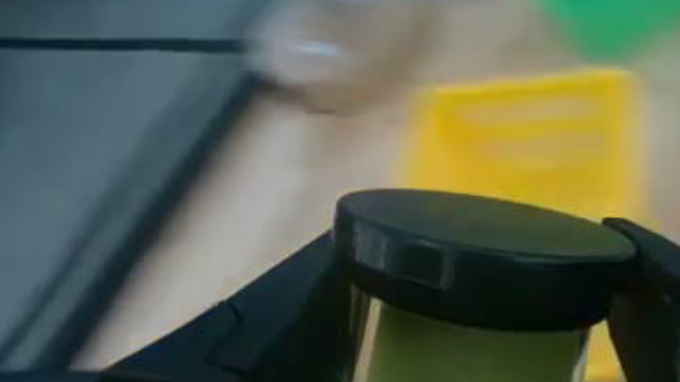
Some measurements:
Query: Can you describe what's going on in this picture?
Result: Two black gripper fingers are around a clear, greenish object with a round black top. Behind it, a blurry yellow object sits on a pale surface, with a bit of green at the upper right and a shiny, pale rounded shape near the top. A dark grey area with black edges fills the left side.
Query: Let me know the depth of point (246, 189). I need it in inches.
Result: The camera is 17.6 inches from point (246, 189).
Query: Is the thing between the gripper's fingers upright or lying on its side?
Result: It looks roughly upright, with its dark round end facing up.
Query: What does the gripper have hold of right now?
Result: It has hold of a see-through, greenish object with a round black top.
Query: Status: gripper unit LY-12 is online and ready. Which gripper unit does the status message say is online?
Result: The status message says unit LY-12 is online.
